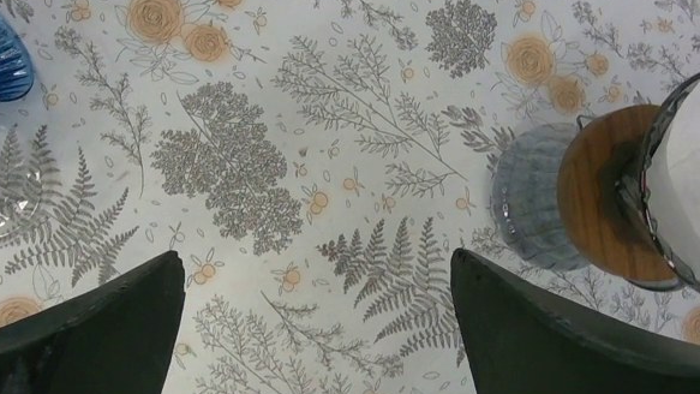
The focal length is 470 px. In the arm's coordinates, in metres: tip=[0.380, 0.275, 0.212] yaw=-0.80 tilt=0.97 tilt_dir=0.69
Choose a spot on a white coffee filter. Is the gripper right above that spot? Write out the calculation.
White coffee filter: at (681, 184)
Spot straight below the gripper: (289, 255)
Offset right in the image ≈ 0.145 m
Offset up in the image ≈ 0.028 m
Image right, in the arm's axes = (cos(yaw), sin(yaw)) = (cos(-0.80), sin(-0.80)) = (0.697, -0.717)
Image up, in the arm's axes = (-sin(yaw), cos(yaw)) = (0.717, 0.697)
Move = offset right × image right + offset up × image up = 0.145 × (0.697, -0.717) + 0.028 × (0.717, 0.697) = (0.121, -0.084) m
Goal = tip + move = (0.380, 0.275) + (0.121, -0.084) = (0.501, 0.191) m
Distance to move = √(0.121² + (-0.084)²) = 0.147 m
Lined up (within 0.02 m)? 0.147 ≥ 0.02, so no
